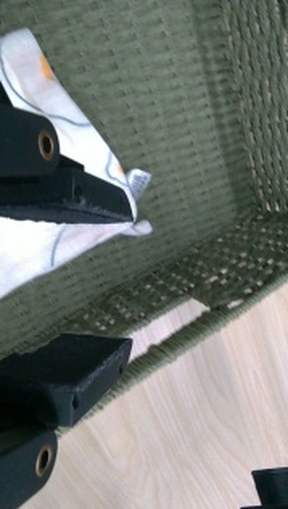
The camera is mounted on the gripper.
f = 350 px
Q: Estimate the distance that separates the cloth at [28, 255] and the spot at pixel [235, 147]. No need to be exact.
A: 0.22 meters
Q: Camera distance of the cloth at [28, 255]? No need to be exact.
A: 0.25 meters
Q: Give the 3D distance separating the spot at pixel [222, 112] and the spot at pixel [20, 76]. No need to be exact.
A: 0.19 meters
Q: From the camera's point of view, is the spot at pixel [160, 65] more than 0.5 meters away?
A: nope
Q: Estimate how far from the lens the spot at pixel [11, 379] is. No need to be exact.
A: 0.07 meters
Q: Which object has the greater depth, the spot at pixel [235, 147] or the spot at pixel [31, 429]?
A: the spot at pixel [235, 147]
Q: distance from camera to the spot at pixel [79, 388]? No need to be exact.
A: 0.07 meters
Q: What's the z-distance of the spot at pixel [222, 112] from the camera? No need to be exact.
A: 0.33 meters
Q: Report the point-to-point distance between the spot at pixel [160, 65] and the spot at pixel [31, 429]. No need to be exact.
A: 0.30 meters
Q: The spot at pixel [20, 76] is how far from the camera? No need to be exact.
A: 0.22 meters
